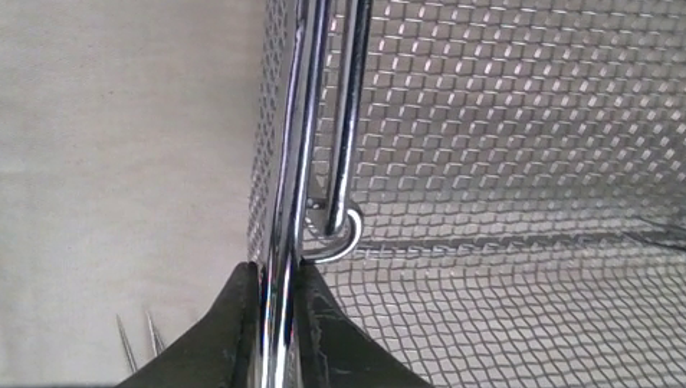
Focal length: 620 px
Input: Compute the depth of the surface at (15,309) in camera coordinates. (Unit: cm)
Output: 23.1
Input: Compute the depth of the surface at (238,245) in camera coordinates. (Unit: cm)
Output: 23.6
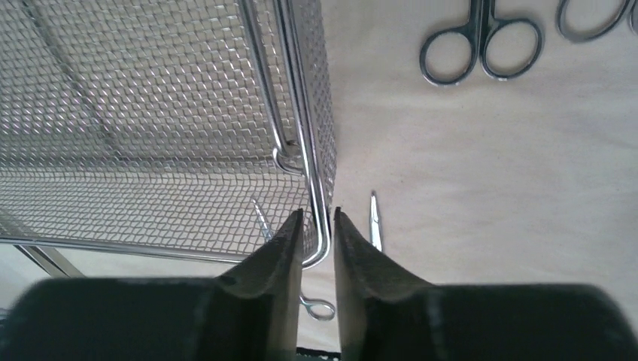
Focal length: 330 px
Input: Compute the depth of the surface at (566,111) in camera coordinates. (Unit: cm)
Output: 15.9
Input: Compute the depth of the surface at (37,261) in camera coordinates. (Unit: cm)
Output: 35.9
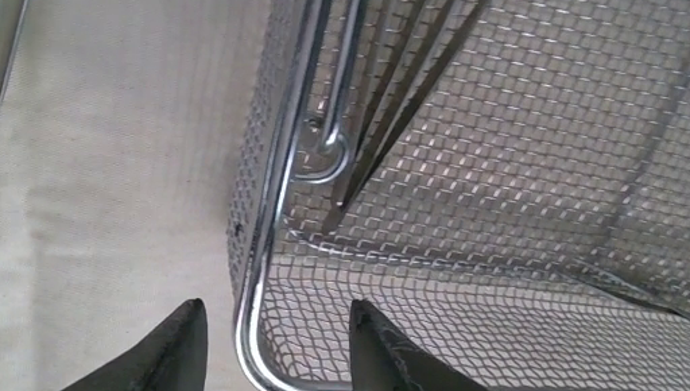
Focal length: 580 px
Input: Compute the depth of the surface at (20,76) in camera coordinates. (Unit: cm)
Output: 17.1
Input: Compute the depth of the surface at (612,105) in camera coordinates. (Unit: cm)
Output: 24.5
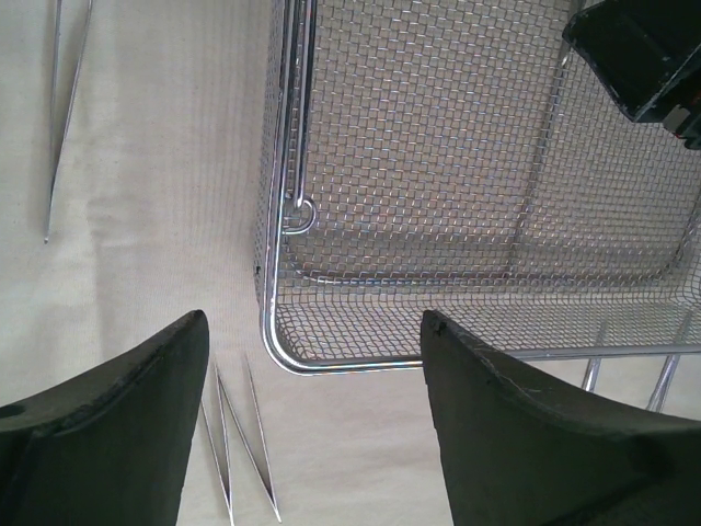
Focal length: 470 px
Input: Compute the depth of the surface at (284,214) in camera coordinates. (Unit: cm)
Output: 18.6
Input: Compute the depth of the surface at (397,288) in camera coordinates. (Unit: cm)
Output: 29.4
